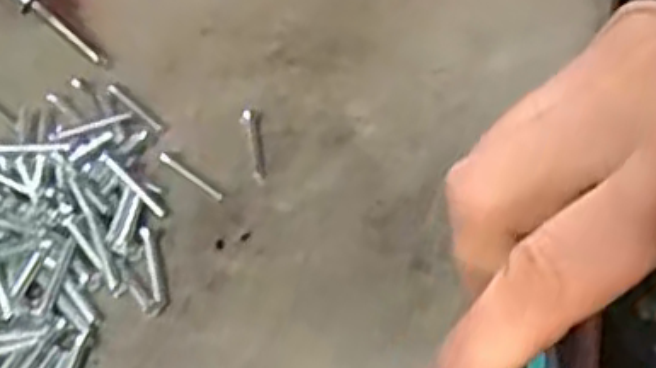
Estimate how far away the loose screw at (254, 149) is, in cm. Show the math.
Opposite edges: (249, 108), (257, 182)
Actual span ≈ 2.5 cm
Apparent span = sqrt((257 - 249)^2 + (182 - 108)^2) = 74 px
Focal length ≈ 970 px
Depth = focal length * actual span / apparent span = 970 * 2.5 / 74 = 32.8 cm
